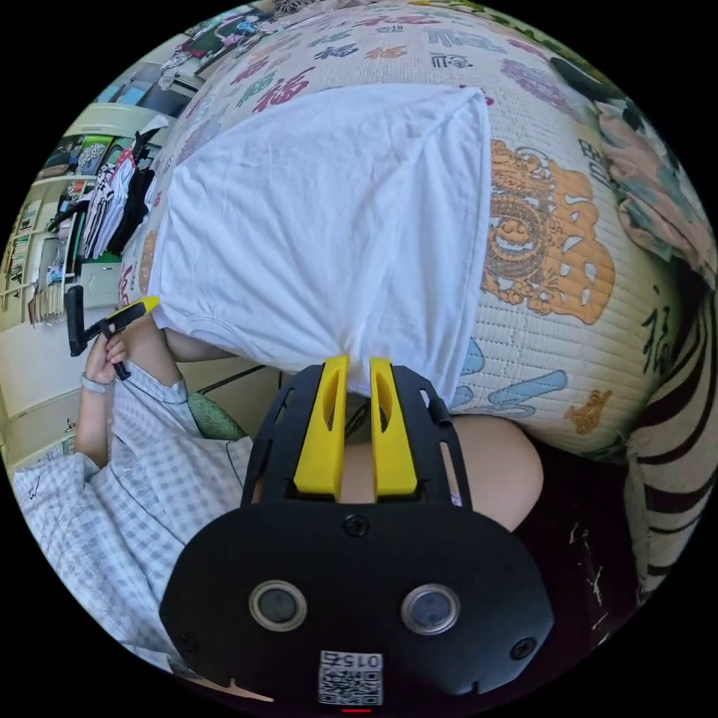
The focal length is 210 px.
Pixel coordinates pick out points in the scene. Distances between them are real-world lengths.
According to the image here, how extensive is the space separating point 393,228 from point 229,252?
0.684ft

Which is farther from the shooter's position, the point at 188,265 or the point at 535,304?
the point at 188,265

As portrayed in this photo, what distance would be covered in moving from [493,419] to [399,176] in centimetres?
25.7

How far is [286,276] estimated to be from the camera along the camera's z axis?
0.653ft

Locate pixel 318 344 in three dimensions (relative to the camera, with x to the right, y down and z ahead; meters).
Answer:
(-0.043, -0.021, 0.209)

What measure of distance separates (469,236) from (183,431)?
482 mm

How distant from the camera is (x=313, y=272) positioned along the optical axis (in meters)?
0.19

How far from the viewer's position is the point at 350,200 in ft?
0.52

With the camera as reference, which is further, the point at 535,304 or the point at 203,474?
the point at 203,474

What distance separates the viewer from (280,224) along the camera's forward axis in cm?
18.7

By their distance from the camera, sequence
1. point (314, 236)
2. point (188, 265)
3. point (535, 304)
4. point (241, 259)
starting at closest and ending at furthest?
point (535, 304) < point (314, 236) < point (241, 259) < point (188, 265)

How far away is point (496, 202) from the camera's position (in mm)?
126

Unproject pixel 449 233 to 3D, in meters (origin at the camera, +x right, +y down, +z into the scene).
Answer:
(0.073, -0.108, 0.146)

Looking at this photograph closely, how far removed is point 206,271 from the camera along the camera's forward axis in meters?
0.24

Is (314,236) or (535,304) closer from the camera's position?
(535,304)

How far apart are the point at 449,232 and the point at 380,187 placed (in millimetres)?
75

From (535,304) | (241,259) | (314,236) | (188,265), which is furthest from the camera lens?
(188,265)

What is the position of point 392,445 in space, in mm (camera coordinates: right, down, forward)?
(11, 28, 70)

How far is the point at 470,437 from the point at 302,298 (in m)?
0.21

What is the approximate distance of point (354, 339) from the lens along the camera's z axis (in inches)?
7.72

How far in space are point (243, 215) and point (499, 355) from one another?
326mm

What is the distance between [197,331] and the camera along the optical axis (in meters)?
0.28

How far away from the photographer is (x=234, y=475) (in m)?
0.21
